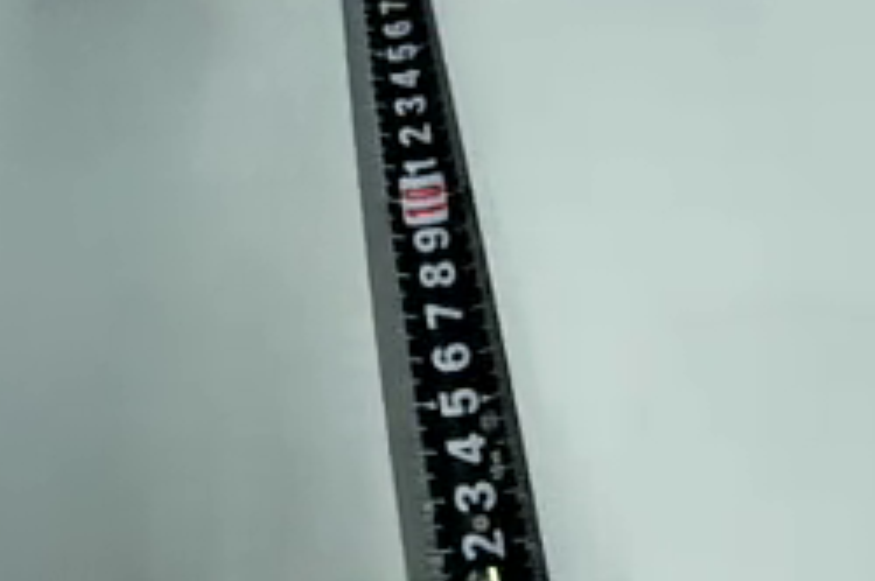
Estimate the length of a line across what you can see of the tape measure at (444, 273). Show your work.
Actual size ≈ 2.5 cm
Edge pixels: (375, 287), (485, 266)
Size in the image = sqrt((485 - 375)^2 + (287 - 266)^2) = 112 px
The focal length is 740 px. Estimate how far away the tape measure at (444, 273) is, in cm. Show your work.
Depth = focal length * actual size / size in the image = 740 * 2.5 / 112 = 16.5 cm
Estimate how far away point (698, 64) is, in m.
0.193
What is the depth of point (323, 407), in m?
0.159
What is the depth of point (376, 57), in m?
0.195
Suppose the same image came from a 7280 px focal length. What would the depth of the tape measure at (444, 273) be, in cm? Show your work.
Depth = focal length * actual size / size in the image = 7280 * 2.5 / 112 = 162.5 cm
